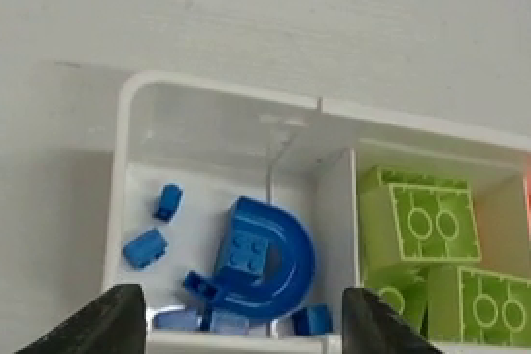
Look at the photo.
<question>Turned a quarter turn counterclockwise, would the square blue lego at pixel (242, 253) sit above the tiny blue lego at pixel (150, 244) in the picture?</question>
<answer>yes</answer>
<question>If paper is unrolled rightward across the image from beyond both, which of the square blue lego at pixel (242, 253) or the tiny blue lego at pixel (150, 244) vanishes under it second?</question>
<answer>the square blue lego</answer>
